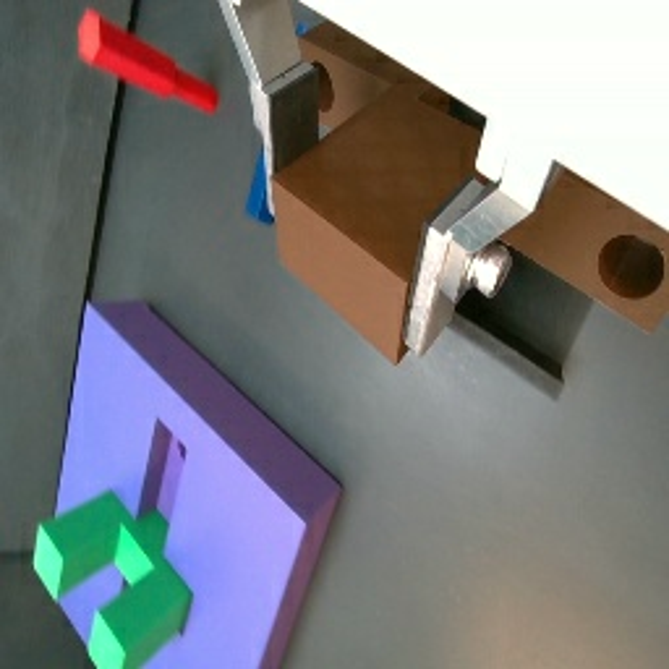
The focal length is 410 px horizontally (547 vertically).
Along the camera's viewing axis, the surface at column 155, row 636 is 28.1 cm out.
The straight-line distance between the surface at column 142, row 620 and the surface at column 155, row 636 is 1.7 cm.
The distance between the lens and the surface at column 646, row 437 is 20.8 cm.
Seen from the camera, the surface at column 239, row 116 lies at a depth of 31.4 cm.
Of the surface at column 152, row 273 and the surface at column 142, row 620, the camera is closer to the surface at column 142, row 620.
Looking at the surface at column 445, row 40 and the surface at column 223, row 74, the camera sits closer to the surface at column 445, row 40.
